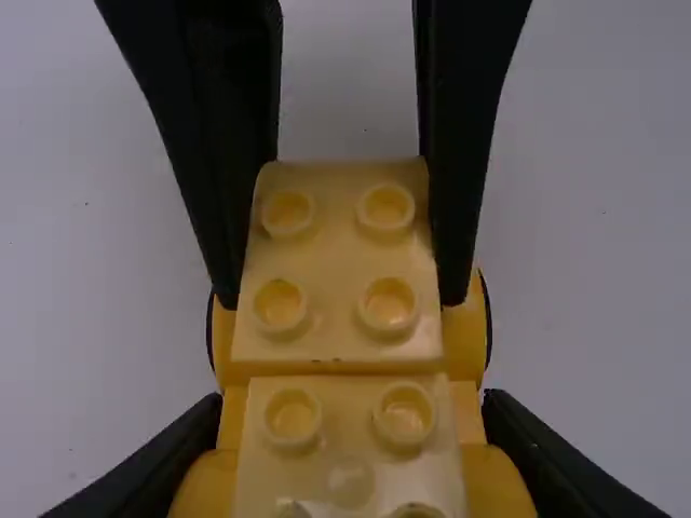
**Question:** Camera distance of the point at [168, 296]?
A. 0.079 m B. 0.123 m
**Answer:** B

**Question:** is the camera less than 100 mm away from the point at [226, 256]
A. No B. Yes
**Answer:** B

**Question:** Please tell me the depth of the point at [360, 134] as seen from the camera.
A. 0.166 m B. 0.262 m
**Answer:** A

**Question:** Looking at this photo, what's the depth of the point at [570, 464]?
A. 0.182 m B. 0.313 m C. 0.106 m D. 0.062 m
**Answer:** D

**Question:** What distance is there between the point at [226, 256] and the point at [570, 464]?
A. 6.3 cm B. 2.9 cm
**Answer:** A

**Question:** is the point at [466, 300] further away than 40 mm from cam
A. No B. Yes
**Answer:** B

